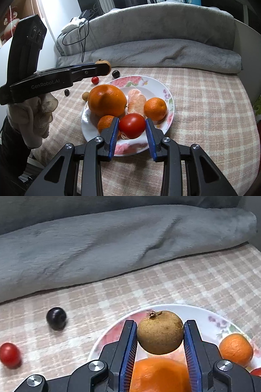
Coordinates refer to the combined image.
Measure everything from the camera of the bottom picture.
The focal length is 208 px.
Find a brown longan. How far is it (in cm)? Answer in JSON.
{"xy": [160, 332], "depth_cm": 10.9}
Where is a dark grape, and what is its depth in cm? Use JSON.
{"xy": [56, 318], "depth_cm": 20.3}
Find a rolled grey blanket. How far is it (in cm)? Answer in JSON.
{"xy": [83, 247], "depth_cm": 25.8}
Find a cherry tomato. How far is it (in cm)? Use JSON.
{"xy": [9, 355], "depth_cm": 15.3}
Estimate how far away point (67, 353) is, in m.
0.191
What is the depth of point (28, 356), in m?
0.174
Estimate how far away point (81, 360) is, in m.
0.190
